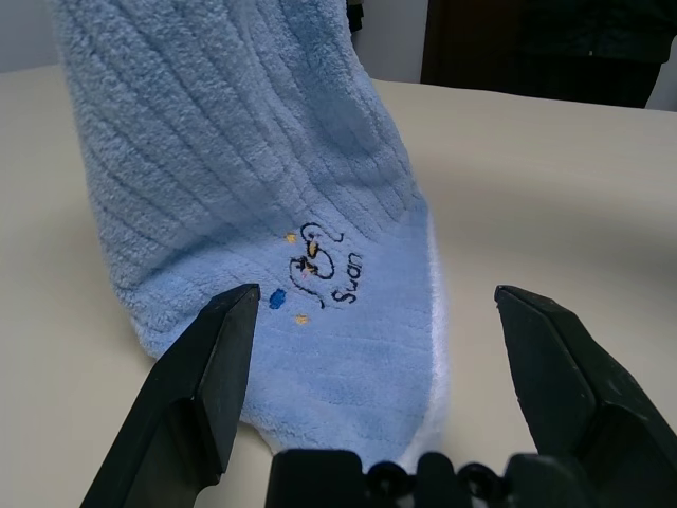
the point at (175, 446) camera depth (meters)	0.072
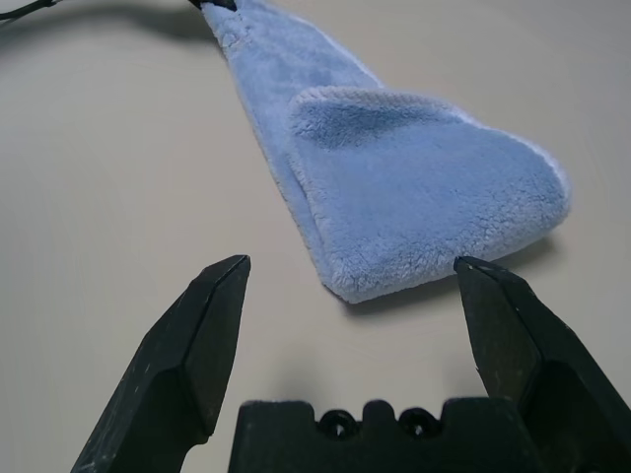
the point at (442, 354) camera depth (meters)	0.160
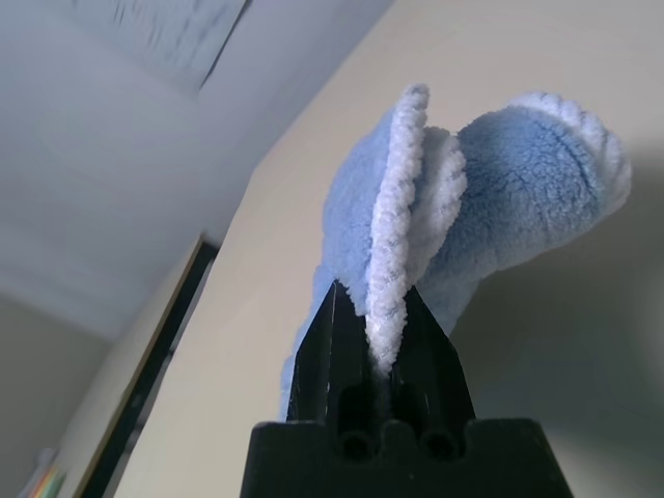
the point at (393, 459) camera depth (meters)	0.064
